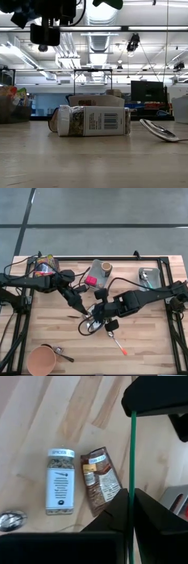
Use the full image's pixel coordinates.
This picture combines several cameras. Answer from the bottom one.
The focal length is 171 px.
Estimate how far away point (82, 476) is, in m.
0.326
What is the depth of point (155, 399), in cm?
8.7
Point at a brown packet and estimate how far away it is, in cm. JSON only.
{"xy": [101, 480], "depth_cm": 32.7}
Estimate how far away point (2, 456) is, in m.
0.277
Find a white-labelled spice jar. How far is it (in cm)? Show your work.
Pixel: (60, 482)
Endpoints: (59, 513), (61, 448)
Span in the image = sqrt((61 - 59)^2 + (513 - 448)^2) = 65 px
Physical span: about 10.4 cm
Depth = focal length * physical span / span in the image = 171 * 10.4 / 65 = 27.4 cm
